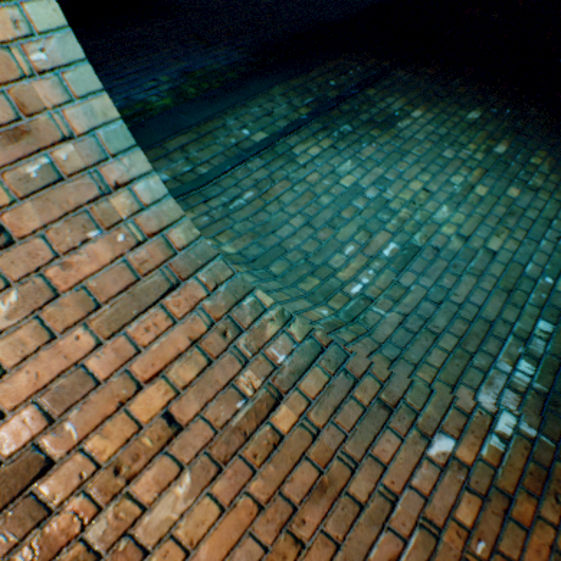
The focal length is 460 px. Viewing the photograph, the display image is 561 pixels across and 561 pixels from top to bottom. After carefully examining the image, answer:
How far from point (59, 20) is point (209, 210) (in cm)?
133

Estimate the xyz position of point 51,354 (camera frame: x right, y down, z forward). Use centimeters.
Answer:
(-66, 22, 140)

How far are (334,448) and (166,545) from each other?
64 cm

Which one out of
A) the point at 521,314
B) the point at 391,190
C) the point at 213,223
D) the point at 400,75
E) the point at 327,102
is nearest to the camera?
the point at 521,314

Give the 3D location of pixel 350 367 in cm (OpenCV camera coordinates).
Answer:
(29, 36, 184)

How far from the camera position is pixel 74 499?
130cm

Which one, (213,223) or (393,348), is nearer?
(393,348)

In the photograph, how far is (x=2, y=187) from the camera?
141 cm

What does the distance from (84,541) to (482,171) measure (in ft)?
10.7

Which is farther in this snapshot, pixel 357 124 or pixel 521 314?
pixel 357 124

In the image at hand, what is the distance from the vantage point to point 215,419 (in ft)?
5.09

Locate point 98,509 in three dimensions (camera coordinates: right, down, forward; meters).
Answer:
(-0.51, 0.66, 1.31)

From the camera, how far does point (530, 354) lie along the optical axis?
2.17 meters

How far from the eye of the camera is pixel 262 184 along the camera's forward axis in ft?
9.92

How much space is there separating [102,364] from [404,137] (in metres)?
2.94

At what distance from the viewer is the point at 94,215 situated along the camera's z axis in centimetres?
155

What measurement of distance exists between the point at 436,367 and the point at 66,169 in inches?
64.7

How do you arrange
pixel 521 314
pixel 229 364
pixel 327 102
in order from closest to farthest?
1. pixel 229 364
2. pixel 521 314
3. pixel 327 102

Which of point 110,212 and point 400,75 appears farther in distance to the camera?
point 400,75

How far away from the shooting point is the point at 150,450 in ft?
4.70

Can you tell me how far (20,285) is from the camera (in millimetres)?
1395

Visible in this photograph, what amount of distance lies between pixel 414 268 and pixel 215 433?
1.54 m

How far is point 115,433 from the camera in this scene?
1.41 m
